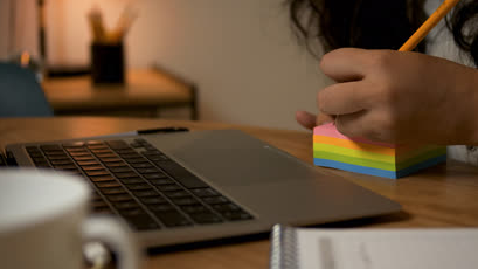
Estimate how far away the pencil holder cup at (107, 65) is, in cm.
195.6
